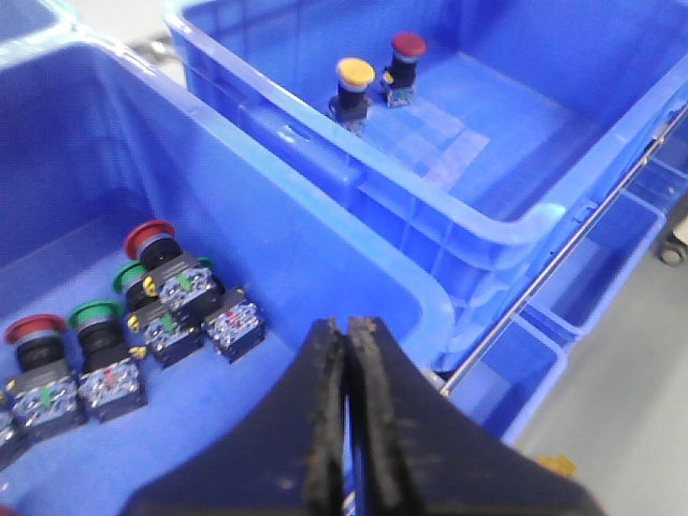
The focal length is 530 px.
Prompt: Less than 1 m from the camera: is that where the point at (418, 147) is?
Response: yes

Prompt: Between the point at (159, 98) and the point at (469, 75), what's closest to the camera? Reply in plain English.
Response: Looking at the point at (159, 98) and the point at (469, 75), what sits nearer the lens is the point at (159, 98).

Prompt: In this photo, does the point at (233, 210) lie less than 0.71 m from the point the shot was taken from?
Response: yes

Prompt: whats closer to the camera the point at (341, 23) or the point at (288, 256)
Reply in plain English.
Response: Of the point at (341, 23) and the point at (288, 256), nearest the camera position is the point at (288, 256).

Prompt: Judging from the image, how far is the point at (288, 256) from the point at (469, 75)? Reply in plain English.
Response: The distance separating the point at (288, 256) and the point at (469, 75) is roughly 0.457 m.

